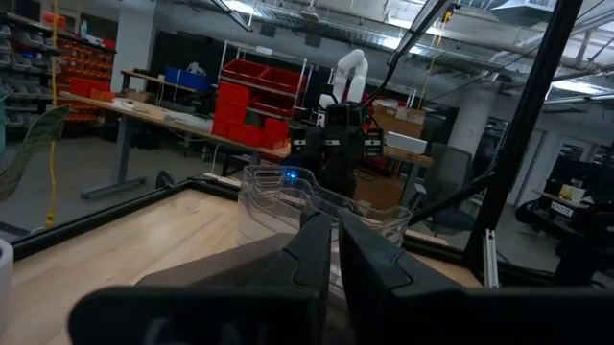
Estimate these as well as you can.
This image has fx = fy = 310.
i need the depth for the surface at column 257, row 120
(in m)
2.468 metres
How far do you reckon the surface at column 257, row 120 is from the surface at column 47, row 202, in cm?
169.2 centimetres
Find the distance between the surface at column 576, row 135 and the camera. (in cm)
490.5 centimetres
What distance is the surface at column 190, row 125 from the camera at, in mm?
2274 millimetres
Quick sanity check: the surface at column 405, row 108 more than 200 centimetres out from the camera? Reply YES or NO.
YES
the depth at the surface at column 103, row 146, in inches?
157.7 inches
